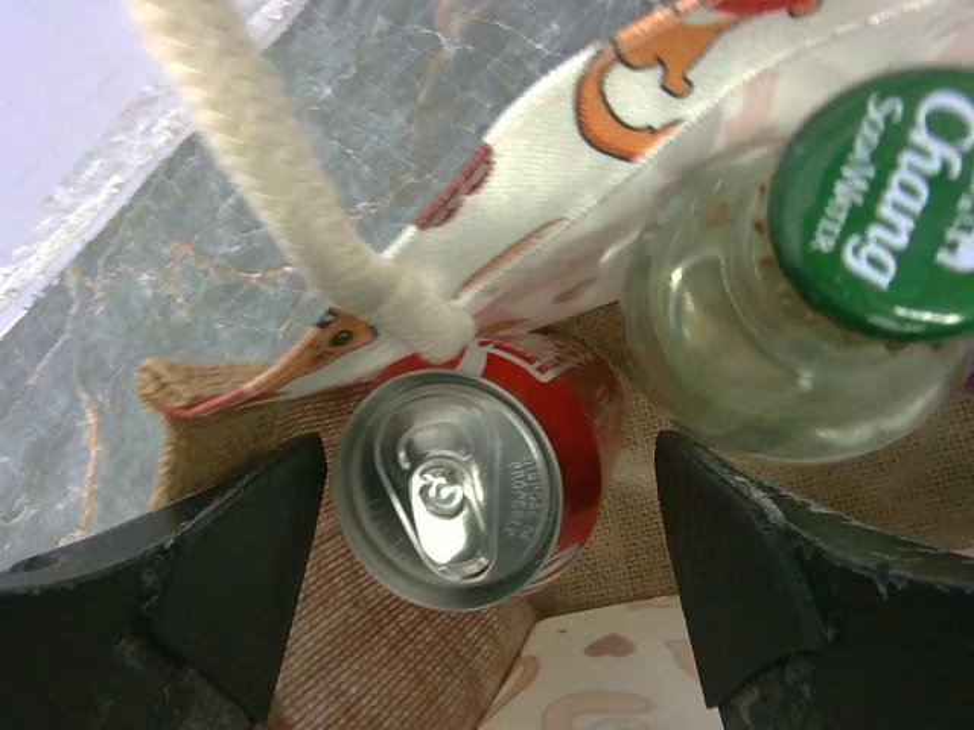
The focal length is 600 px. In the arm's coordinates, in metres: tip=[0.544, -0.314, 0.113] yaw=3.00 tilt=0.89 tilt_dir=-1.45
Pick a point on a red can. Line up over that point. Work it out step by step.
Red can: pixel (475, 463)
Spot straight below the gripper: (486, 440)
Error right in the picture ≈ 0.005 m
Error up in the picture ≈ -0.001 m
Picture right, in the arm's axes = (cos(yaw), sin(yaw)) = (cos(3.00), sin(3.00)) = (-0.990, 0.141)
Picture up, in the arm's axes = (-sin(yaw), cos(yaw)) = (-0.141, -0.990)
Move = error right × picture right + error up × picture up = 0.005 × (-0.990, 0.141) + (-0.001) × (-0.141, -0.990) = (-0.005, 0.002) m
Target = tip + move = (0.544, -0.314) + (-0.005, 0.002) = (0.539, -0.312) m
Length of the move = √((-0.005)² + 0.002²) = 0.005 m
Already lined up (within 0.02 m)? 0.005 < 0.02, so yes
